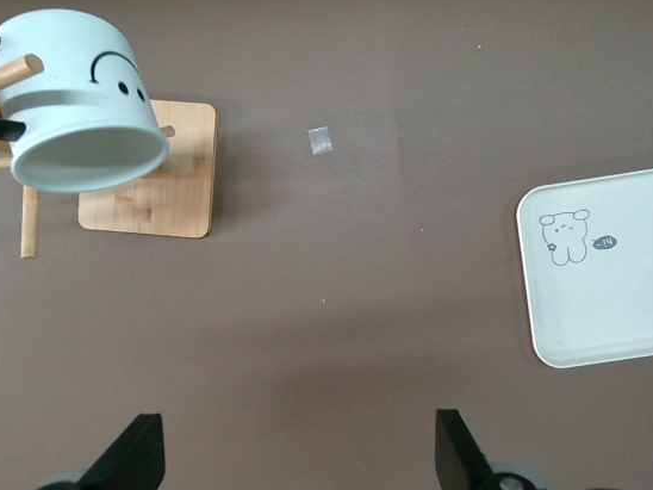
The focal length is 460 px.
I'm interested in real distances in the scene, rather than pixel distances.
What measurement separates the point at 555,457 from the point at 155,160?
0.567 metres

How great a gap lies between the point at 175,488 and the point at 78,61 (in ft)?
1.723

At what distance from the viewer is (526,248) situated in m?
0.547

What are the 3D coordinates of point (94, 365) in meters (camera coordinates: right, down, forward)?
(-0.291, 0.151, 0.578)

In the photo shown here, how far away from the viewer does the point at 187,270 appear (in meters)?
0.568

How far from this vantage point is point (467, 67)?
541 mm

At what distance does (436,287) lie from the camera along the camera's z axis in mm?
556

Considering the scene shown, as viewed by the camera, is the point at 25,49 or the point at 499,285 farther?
the point at 499,285

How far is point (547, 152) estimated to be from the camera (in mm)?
542

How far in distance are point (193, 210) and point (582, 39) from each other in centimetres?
50.1

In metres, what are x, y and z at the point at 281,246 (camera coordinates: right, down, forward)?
(-0.054, 0.002, 0.561)

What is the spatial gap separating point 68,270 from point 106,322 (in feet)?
0.264

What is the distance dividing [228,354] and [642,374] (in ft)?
1.662

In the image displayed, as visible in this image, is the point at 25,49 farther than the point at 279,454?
No

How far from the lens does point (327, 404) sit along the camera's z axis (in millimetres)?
569

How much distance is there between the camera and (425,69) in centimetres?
54.4

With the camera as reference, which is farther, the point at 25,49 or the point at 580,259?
the point at 580,259

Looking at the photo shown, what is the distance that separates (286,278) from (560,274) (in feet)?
1.081

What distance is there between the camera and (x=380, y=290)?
1.833ft

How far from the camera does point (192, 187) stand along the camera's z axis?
21.88 inches

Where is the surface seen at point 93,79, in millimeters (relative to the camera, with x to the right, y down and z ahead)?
(-132, -94, 262)
